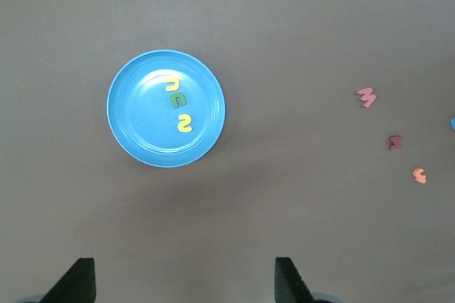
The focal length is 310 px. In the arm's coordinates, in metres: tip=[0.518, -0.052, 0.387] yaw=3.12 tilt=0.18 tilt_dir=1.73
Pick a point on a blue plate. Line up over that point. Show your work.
Blue plate: pixel (165, 108)
Spot straight below the gripper: (192, 127)
Offset right in the image ≈ -0.046 m
Offset up in the image ≈ 0.035 m
Image right, in the arm's axes = (cos(yaw), sin(yaw)) = (cos(3.12), sin(3.12)) = (-1.000, 0.022)
Image up, in the arm's axes = (-sin(yaw), cos(yaw)) = (-0.022, -1.000)
Move = offset right × image right + offset up × image up = -0.046 × (-1.000, 0.022) + 0.035 × (-0.022, -1.000) = (0.045, -0.036) m
New position = tip + move = (0.518, -0.052) + (0.045, -0.036) = (0.563, -0.088) m
Distance to move = √(0.045² + (-0.036)²) = 0.058 m
Lined up to begin with (within 0.02 m)? 0.058 ≥ 0.02, so no
